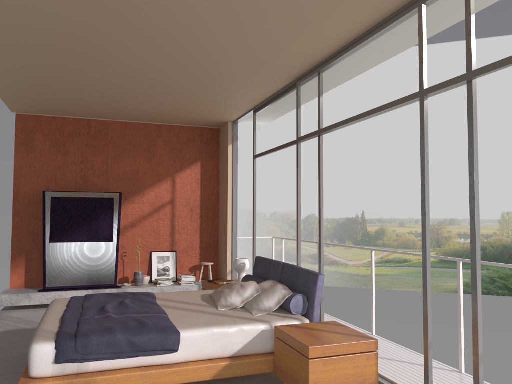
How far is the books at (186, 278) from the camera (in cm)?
778.7
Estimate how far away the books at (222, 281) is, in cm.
599.6
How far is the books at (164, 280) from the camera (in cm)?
767.5
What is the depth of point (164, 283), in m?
7.672
